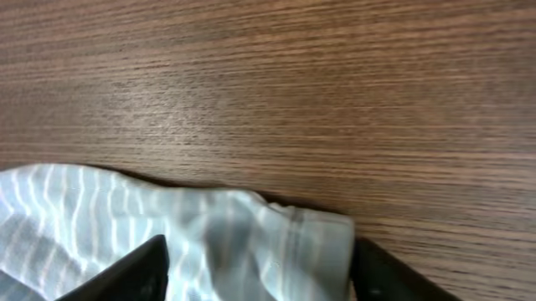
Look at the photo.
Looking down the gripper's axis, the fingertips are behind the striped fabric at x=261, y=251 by 0.6 cm.
